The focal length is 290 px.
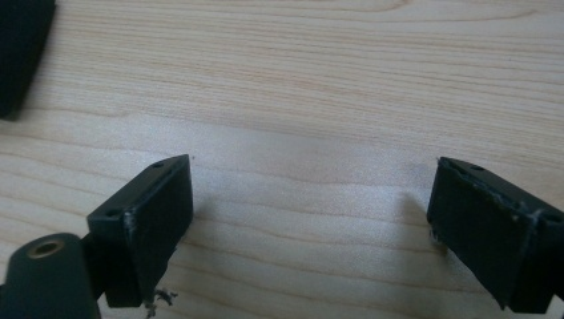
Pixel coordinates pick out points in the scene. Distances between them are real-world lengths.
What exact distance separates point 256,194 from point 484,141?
0.09 meters

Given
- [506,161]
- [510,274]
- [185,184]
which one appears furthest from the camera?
[506,161]

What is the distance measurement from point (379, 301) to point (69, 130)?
0.13 m

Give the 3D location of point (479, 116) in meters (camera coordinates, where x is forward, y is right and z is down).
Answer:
(0.121, 0.084, -0.019)

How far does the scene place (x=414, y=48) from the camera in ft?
0.46

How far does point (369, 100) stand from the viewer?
12.5 cm

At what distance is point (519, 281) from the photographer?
6.0 centimetres

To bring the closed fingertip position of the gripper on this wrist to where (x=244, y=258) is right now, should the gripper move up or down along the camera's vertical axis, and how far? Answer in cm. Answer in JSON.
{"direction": "down", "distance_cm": 2.4}

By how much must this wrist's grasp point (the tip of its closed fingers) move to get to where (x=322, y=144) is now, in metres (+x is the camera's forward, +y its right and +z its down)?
(0.002, 0.008, -0.015)

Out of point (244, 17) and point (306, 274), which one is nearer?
point (306, 274)

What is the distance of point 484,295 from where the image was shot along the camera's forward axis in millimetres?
90

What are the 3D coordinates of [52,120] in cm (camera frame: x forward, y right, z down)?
(12.0, -9.6, -1.7)

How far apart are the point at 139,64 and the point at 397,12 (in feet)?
0.44

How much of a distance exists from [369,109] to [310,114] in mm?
25

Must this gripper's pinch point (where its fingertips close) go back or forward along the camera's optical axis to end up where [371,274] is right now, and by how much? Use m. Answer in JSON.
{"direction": "back", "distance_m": 0.020}

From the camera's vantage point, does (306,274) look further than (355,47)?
No

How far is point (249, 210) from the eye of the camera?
0.335 feet

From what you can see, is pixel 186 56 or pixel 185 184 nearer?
pixel 185 184

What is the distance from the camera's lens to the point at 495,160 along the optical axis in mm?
112

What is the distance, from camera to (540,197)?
104mm

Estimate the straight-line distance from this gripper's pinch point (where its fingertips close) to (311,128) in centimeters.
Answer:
2.2

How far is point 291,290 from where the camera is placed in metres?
0.09

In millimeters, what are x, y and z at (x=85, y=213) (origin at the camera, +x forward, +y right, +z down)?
(102, -69, 19)

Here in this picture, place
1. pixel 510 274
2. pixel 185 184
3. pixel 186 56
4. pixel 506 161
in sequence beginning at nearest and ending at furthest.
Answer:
1. pixel 510 274
2. pixel 185 184
3. pixel 506 161
4. pixel 186 56

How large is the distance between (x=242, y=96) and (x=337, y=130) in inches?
1.71

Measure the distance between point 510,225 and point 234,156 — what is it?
0.281 feet

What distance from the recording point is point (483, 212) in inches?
2.67
